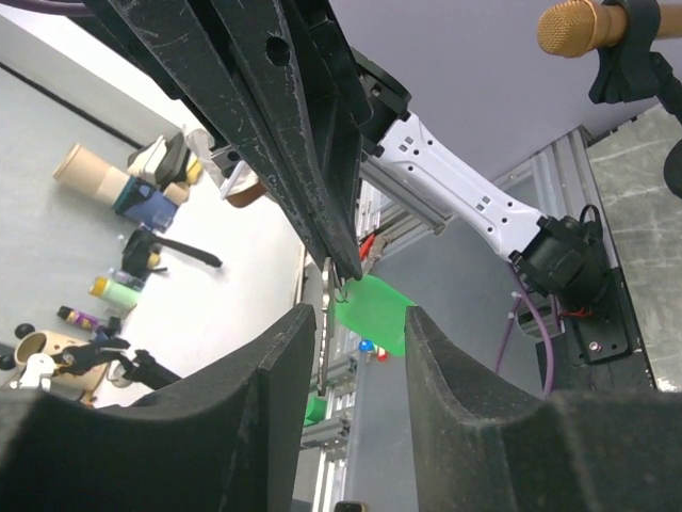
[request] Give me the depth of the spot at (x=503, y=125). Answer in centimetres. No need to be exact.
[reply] 75 cm.
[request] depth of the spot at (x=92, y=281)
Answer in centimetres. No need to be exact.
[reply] 256 cm.
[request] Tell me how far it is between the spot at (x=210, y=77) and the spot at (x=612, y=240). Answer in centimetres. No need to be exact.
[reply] 59 cm.
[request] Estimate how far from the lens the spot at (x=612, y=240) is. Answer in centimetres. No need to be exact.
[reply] 58 cm.
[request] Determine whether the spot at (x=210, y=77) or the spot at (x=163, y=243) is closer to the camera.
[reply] The spot at (x=210, y=77).
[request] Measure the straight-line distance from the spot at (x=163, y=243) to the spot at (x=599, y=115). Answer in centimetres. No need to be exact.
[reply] 241 cm.
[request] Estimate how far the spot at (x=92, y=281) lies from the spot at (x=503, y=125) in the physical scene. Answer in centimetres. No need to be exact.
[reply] 244 cm.
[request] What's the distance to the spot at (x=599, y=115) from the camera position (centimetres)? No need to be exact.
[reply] 70 cm.
